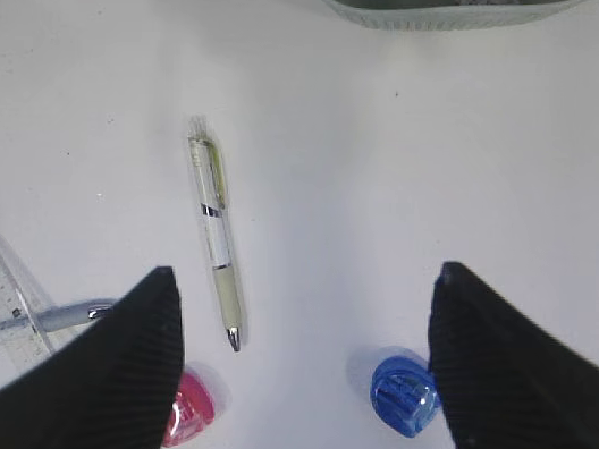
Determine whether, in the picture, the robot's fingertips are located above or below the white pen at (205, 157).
below
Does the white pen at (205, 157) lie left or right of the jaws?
left
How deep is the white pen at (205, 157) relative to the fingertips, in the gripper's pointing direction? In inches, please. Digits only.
8.8
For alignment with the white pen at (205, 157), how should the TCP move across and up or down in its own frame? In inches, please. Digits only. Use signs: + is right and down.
(-2.2, 2.7)
